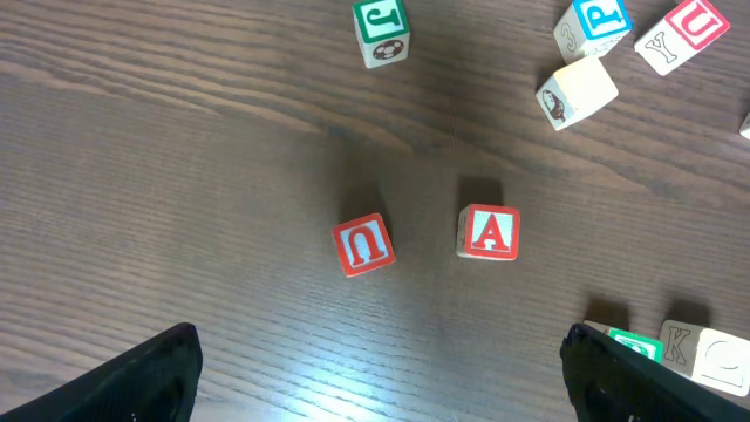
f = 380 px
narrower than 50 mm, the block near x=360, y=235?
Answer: Yes.
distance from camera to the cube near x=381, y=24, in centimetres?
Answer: Around 23.6 cm.
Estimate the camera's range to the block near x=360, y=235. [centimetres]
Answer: About 21.8 cm.
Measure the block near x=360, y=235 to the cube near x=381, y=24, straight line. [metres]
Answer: Somewhere around 0.132 m.
